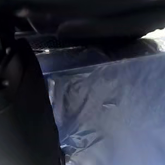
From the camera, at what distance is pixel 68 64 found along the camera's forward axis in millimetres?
86

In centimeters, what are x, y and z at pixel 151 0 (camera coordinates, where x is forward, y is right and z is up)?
(5.4, 2.1, 2.5)

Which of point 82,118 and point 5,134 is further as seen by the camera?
point 82,118

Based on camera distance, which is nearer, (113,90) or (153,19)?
(153,19)

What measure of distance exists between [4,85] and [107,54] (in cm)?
5.7

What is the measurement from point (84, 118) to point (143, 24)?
6.8 cm

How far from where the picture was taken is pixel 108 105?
4.35 inches

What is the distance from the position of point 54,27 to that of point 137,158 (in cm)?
11.7

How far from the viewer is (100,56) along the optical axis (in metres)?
0.086

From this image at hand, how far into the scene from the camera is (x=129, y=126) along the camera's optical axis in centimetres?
12.0

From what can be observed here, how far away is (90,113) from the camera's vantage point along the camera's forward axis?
11.1 cm

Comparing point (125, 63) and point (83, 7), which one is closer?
point (83, 7)

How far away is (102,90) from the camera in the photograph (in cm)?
9.8

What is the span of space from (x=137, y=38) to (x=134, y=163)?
0.097 meters

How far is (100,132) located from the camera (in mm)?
117

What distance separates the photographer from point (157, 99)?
110 millimetres

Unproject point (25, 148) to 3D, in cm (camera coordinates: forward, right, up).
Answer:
(5.1, -1.9, -2.2)

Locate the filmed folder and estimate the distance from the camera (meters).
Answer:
(147, 119), 0.117 meters
